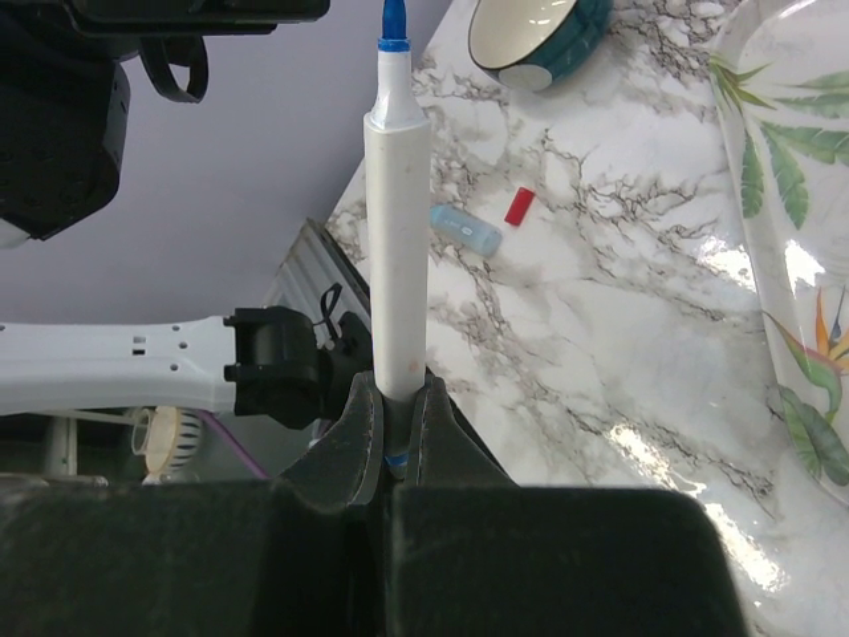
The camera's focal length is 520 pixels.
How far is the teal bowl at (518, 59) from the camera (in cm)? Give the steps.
Physical span: about 10.3 cm
Edges: (468, 45), (597, 45)
Span in pixels = 597 - 468 = 129 px
Depth = focal length * physical span / span in pixels = 520 * 10.3 / 129 = 41.5 cm
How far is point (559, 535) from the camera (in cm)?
3.2
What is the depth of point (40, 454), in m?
2.363
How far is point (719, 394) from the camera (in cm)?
28.8
